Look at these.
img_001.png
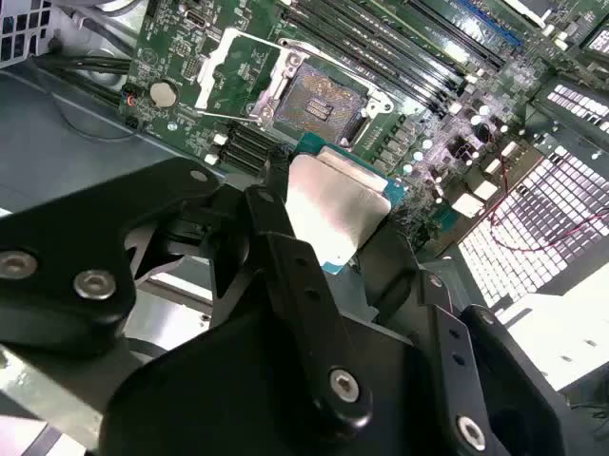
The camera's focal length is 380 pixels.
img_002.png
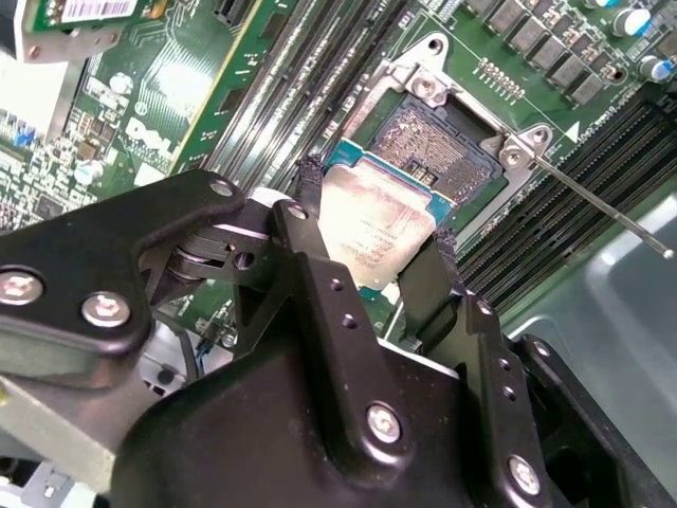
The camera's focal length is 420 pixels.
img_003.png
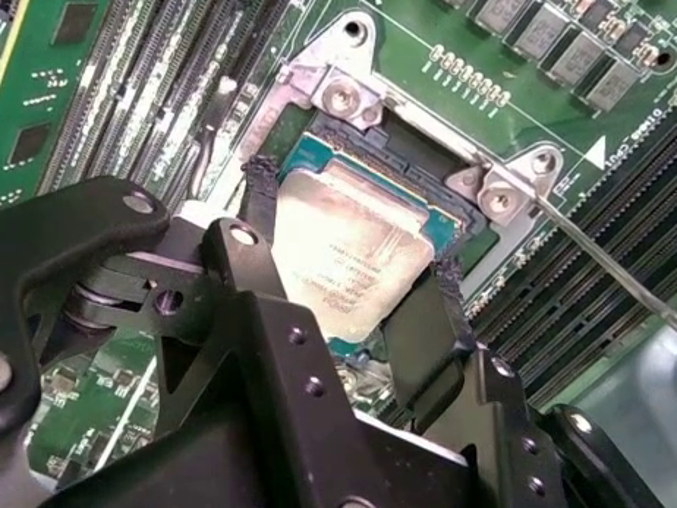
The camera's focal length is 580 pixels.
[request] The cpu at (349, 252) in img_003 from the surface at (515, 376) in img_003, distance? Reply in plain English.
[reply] Measured point to point, the cpu at (349, 252) in img_003 and the surface at (515, 376) in img_003 are 5.0 centimeters apart.
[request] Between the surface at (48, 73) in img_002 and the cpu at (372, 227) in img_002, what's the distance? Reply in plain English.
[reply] Between the surface at (48, 73) in img_002 and the cpu at (372, 227) in img_002, the distance is 13.8 centimeters.
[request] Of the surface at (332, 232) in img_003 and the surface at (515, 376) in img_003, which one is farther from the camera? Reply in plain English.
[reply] Of the surface at (515, 376) in img_003 and the surface at (332, 232) in img_003, the one with the larger depth is the surface at (332, 232) in img_003.
